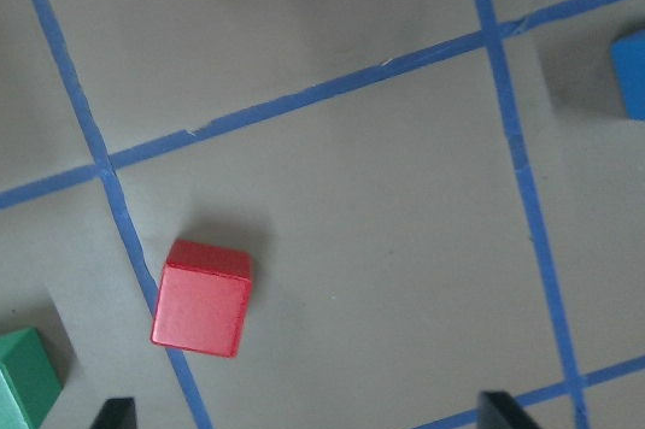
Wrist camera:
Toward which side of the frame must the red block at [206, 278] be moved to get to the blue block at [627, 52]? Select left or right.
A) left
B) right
B) right
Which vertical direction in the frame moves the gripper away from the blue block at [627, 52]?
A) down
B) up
A) down
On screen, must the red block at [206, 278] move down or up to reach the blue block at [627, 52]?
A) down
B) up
B) up
